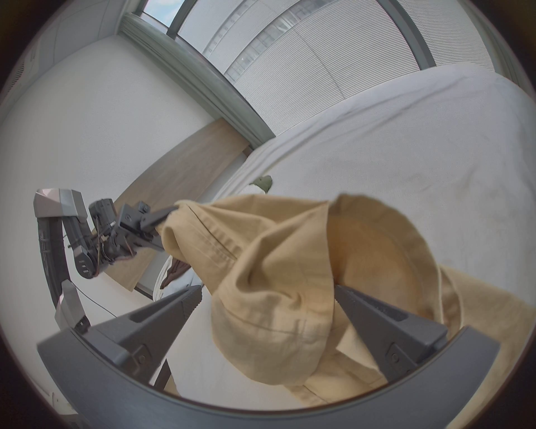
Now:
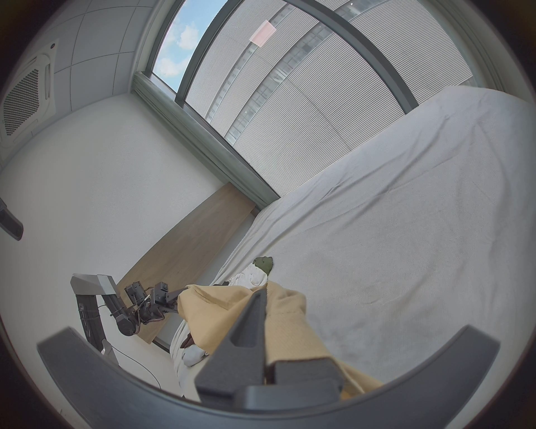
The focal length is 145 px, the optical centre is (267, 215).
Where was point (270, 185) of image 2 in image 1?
[266, 124]
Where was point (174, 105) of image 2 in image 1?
[166, 38]
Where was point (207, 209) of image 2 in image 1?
[195, 142]
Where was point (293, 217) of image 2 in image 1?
[294, 143]
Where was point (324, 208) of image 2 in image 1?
[334, 128]
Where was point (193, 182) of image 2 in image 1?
[181, 115]
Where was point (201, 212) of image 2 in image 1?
[189, 145]
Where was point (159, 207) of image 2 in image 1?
[142, 140]
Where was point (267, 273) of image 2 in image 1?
[266, 190]
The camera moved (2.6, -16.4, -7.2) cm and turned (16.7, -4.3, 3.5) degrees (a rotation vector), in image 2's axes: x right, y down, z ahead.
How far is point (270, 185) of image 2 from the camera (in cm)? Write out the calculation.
Match in image 1: (266, 124)
Lens distortion: too large to triangulate
Estimated depth ~ 146.7 cm
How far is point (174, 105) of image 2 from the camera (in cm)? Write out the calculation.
Match in image 1: (166, 38)
Lens distortion: too large to triangulate
Estimated depth ~ 110.8 cm
